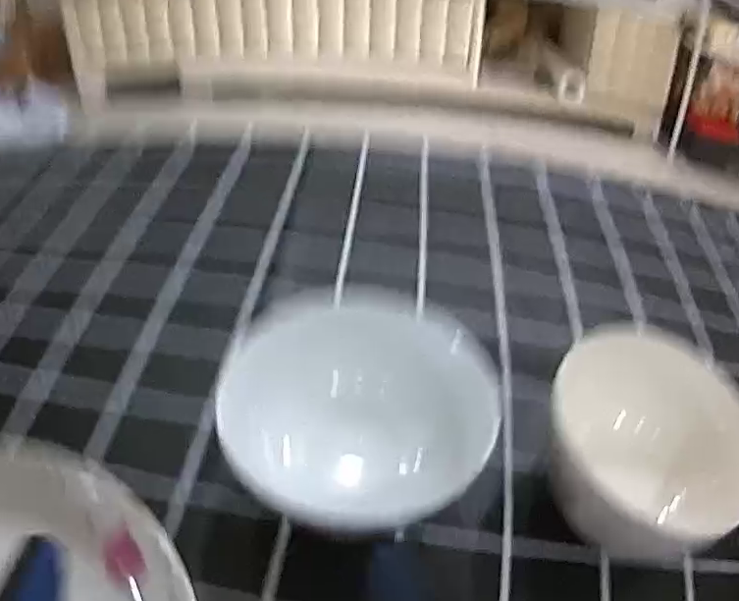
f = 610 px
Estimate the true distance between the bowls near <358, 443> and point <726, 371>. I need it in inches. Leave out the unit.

10.4

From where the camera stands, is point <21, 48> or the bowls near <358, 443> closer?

bowls near <358, 443>

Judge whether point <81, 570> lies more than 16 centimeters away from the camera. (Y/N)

Y

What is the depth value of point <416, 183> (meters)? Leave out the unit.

0.471

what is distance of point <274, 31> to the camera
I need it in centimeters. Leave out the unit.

149.6

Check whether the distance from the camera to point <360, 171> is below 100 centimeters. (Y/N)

Y

